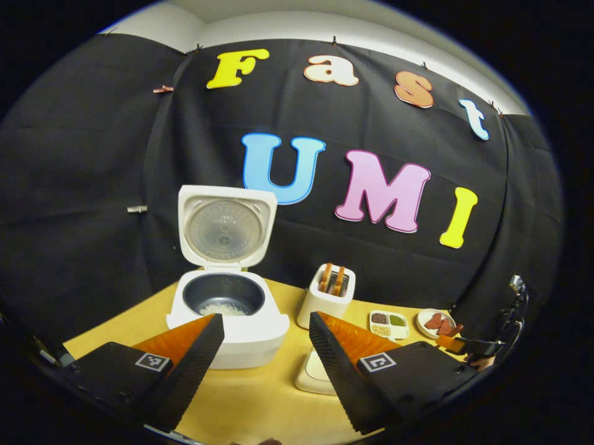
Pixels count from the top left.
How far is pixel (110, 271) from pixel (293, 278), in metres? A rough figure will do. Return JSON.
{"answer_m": 0.86}
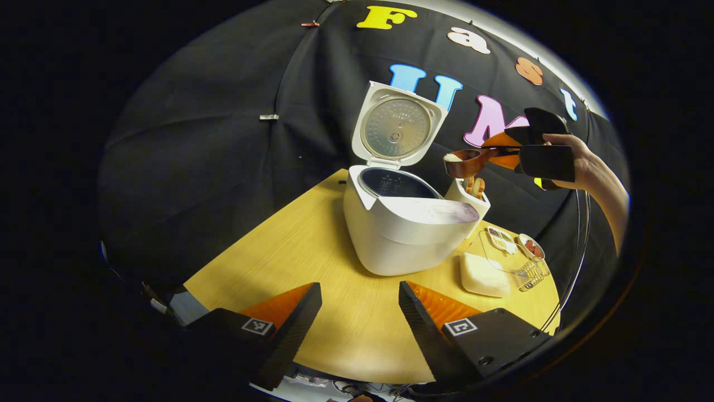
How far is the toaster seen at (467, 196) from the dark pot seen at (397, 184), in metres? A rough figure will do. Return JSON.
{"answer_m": 0.22}
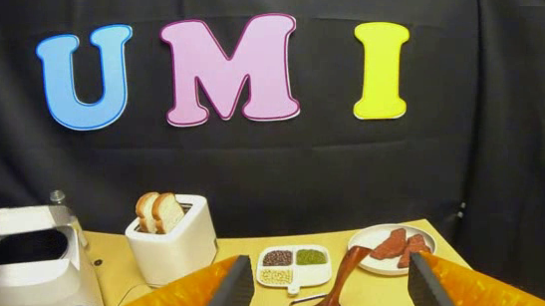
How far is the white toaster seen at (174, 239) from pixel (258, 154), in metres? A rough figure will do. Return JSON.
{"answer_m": 0.39}
